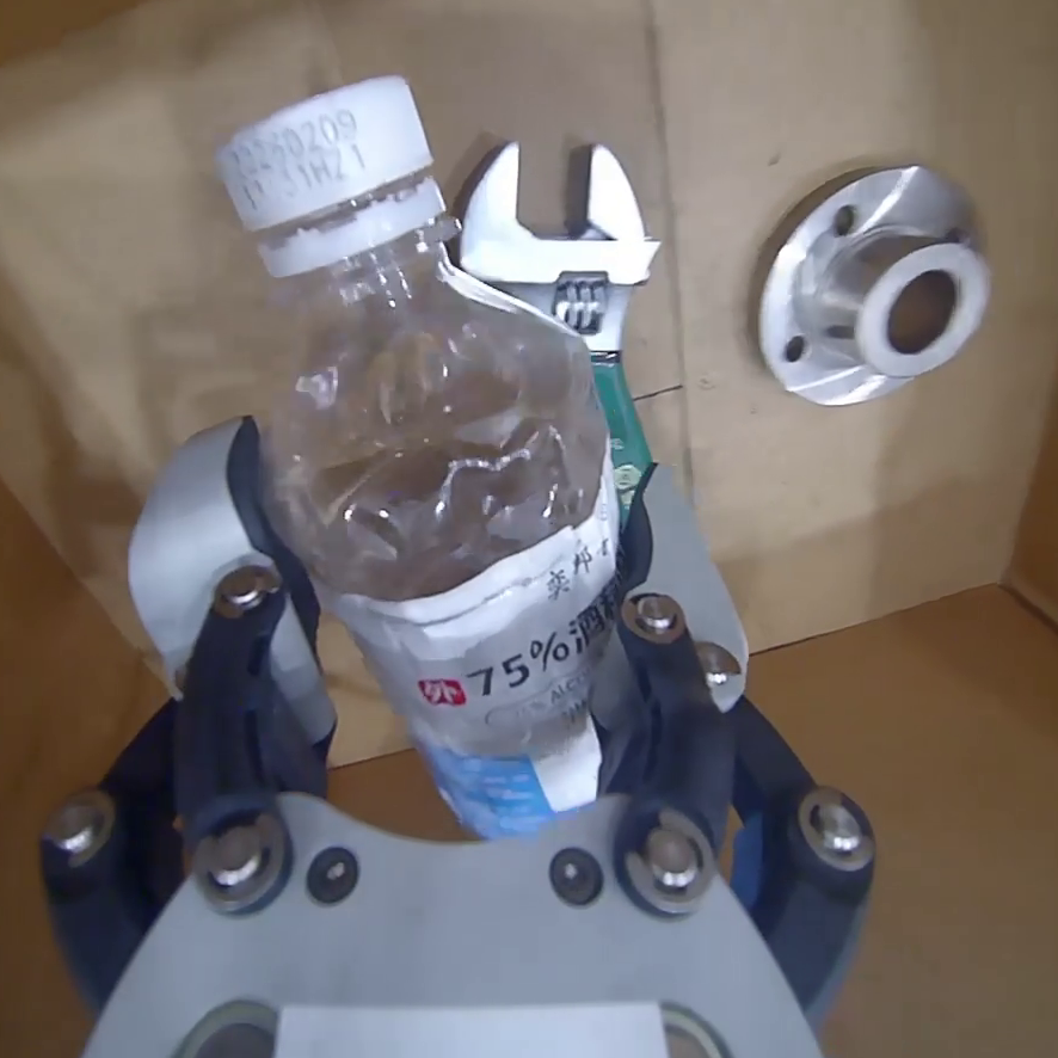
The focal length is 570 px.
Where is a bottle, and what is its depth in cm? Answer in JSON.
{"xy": [436, 442], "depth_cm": 8.4}
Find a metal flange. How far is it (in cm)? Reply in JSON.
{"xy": [877, 289], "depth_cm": 11.8}
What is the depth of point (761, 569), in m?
0.187
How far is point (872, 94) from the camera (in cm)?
12.0
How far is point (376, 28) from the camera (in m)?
0.107
